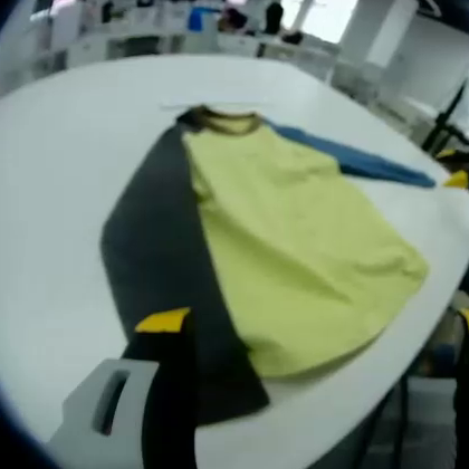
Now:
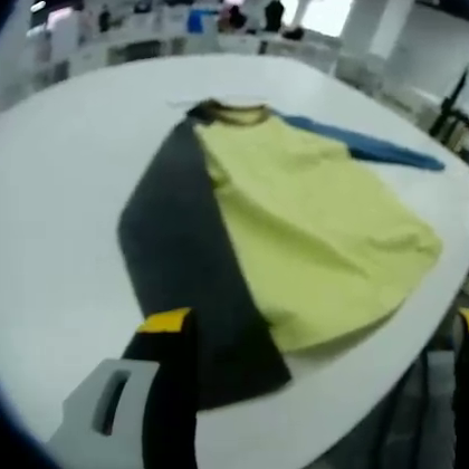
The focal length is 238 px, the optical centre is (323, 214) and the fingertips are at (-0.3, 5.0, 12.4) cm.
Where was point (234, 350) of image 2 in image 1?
[214, 373]
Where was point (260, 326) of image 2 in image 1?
[240, 351]
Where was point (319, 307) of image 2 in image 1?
[300, 334]
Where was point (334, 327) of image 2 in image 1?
[314, 355]
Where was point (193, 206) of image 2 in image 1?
[177, 221]
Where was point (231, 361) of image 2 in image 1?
[211, 383]
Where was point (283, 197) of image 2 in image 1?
[268, 215]
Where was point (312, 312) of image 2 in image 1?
[292, 338]
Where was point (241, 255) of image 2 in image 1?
[223, 277]
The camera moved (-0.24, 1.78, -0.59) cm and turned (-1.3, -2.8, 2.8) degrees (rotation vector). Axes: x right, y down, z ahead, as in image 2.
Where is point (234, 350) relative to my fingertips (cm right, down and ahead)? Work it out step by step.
Same point in image 1: (214, 373)
Lens distortion: too large to triangulate
Depth ≈ 14.1 cm
Right of the camera ≈ -6.4 cm
Down from the camera ≈ 9.8 cm
Offset = (right, down, depth) - fingertips = (-6.4, 9.8, 14.1) - (-0.3, 5.0, 12.4) = (-6.1, 4.8, 1.7) cm
Would closing now pinch that exact spot? no
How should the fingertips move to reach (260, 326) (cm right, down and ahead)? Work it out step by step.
Same point in image 1: (240, 351)
Lens distortion: too large to triangulate
Depth ≈ 15.7 cm
Right of the camera ≈ -4.6 cm
Down from the camera ≈ 8.3 cm
Offset = (right, down, depth) - fingertips = (-4.6, 8.3, 15.7) - (-0.3, 5.0, 12.4) = (-4.3, 3.3, 3.3) cm
Would closing now pinch that exact spot? no
